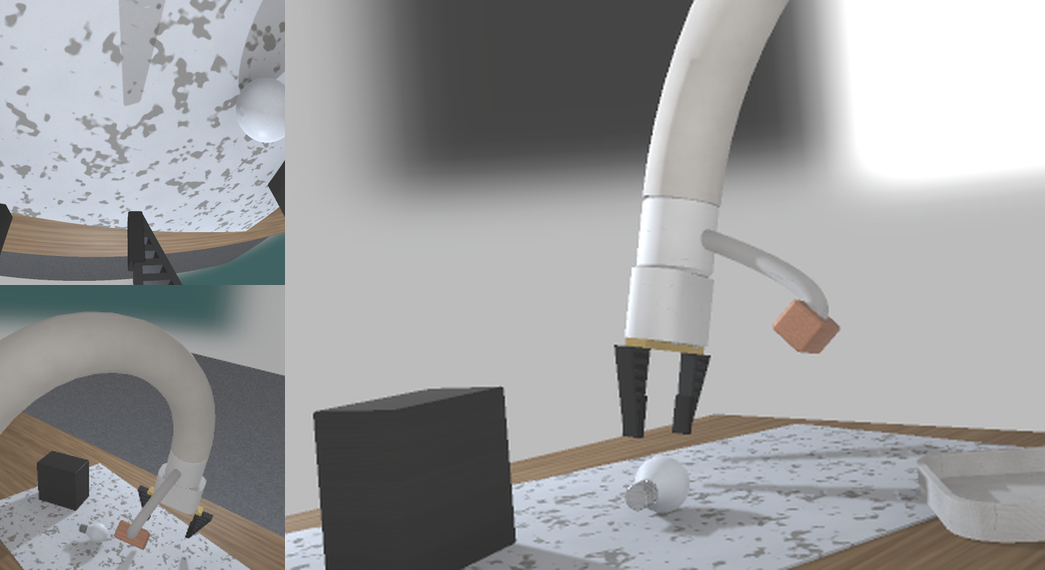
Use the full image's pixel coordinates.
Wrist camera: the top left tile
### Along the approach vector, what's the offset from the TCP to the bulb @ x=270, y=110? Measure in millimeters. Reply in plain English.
To be level with the bulb @ x=270, y=110, the gripper must still advance 5 mm.

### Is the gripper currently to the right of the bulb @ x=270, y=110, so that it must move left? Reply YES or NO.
NO.

